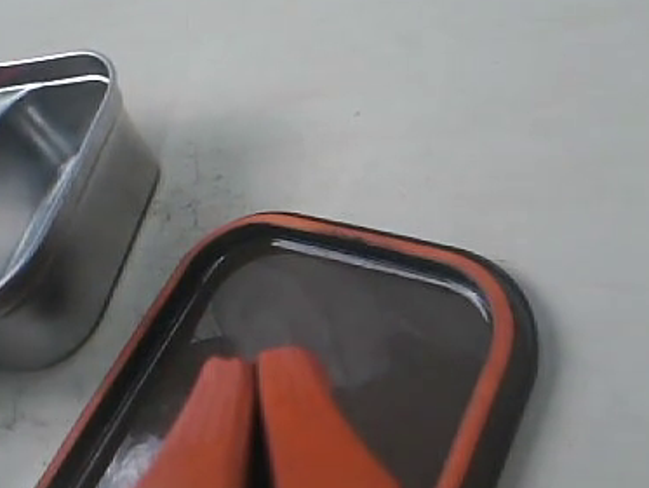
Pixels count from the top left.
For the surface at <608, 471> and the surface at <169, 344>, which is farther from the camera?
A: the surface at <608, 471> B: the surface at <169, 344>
B
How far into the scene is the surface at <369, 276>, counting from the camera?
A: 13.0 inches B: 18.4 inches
A
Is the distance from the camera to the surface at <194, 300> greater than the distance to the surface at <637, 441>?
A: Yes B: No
A
